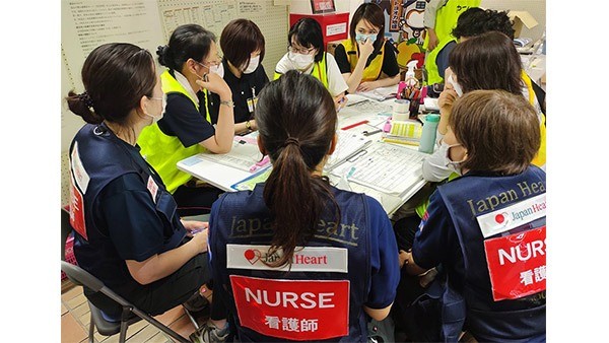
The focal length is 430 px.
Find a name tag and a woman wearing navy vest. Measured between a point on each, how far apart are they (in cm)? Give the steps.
Name tag: pixel (292, 307), depth: about 100.7 cm
Woman wearing navy vest: pixel (128, 191), depth: about 112.5 cm
Gap in the image plane: about 50.9 cm
Depth gap = 112.5 - 100.7 = 11.8 cm
Total distance = sqrt(gap in the image plane^2 + depth gap^2) = sqrt(50.9^2 + 11.8^2) = 52.2 cm
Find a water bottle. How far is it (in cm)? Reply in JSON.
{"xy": [428, 133], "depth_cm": 177.2}
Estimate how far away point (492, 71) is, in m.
1.51
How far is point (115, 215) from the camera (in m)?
1.13
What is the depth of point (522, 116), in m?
1.14
